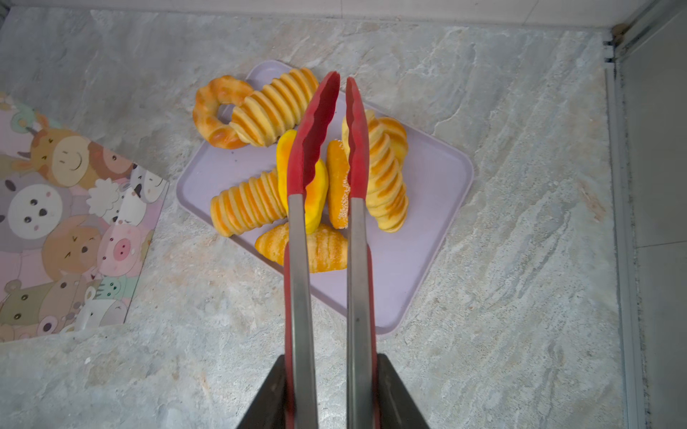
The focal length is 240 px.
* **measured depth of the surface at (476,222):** 33.3 cm
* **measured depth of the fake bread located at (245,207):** 32.0 cm
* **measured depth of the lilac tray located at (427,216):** 33.9 cm
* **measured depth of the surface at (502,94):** 36.6 cm
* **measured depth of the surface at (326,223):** 32.5 cm
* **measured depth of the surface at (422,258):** 32.8 cm
